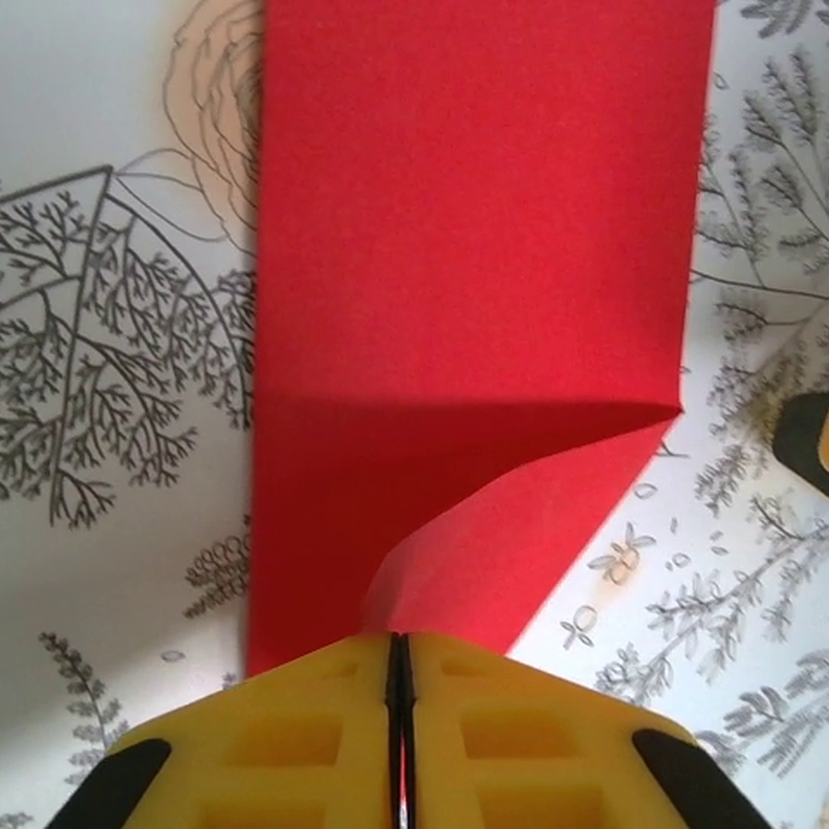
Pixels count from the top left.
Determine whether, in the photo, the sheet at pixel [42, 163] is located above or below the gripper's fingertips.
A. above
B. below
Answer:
A.
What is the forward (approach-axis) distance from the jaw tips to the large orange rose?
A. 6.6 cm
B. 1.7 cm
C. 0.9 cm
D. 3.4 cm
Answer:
D.
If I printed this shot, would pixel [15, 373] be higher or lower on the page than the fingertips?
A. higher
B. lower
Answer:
A.
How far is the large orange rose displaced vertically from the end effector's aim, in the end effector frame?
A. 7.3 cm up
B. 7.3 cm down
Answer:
A.
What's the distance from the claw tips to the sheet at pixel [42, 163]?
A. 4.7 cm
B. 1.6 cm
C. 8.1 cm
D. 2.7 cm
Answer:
C.
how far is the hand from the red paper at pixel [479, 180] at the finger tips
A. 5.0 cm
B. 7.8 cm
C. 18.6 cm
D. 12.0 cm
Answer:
B.
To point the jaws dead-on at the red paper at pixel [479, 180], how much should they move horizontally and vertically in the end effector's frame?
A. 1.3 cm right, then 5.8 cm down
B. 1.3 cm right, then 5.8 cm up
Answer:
B.
